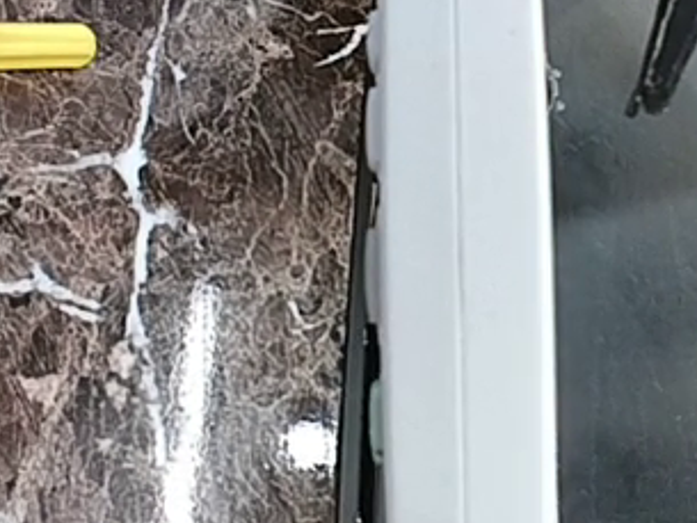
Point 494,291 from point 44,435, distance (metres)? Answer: about 0.225 m
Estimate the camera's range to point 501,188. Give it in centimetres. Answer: about 8.5 cm
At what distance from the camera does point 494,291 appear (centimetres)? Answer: about 8.5 cm
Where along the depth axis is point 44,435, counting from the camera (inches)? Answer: about 10.3 in
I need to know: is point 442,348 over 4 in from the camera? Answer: no
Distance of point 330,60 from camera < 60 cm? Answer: yes
